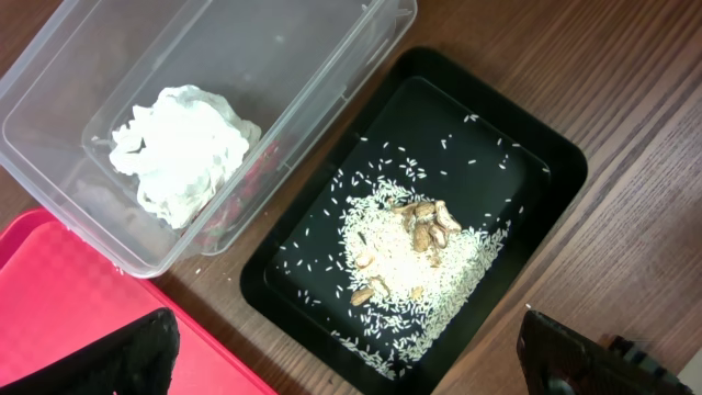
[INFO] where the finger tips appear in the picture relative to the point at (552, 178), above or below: below
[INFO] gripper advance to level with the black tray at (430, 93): 27.6 centimeters
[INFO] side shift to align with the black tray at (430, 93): right by 7.7 centimeters
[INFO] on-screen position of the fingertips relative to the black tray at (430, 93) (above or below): below
